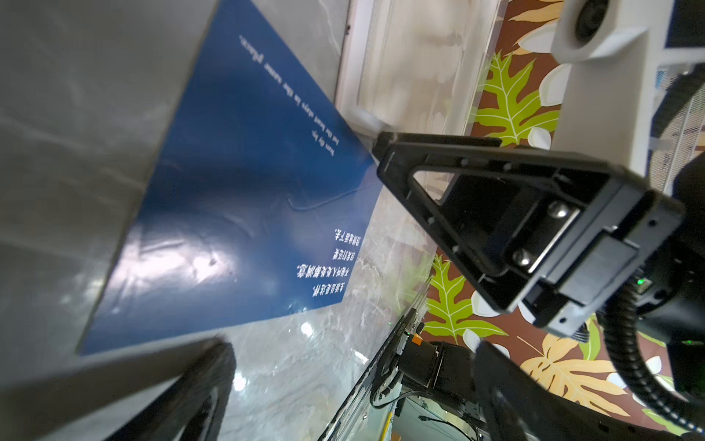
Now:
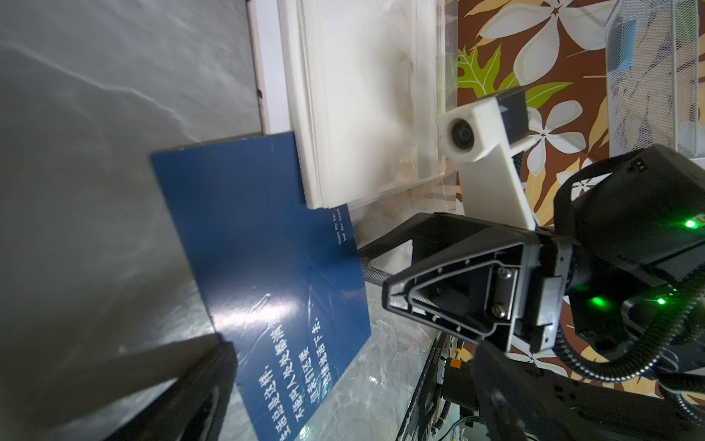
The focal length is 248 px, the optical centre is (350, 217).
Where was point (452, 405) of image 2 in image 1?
[401, 377]
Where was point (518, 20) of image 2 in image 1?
[557, 40]
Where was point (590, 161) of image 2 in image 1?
hidden
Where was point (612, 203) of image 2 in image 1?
moved
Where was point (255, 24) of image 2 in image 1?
out of view
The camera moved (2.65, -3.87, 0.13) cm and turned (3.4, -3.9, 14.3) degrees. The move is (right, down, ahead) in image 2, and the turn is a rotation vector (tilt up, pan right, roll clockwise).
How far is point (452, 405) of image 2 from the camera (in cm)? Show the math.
Match in image 1: (401, 377)
Lens distortion: small, but non-square pixels can throw off triangulation
Estimated depth: about 47.9 cm
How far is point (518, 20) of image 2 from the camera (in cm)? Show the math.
Match in image 1: (557, 40)
Lens distortion: small, but non-square pixels can throw off triangulation
Estimated depth: about 54.3 cm
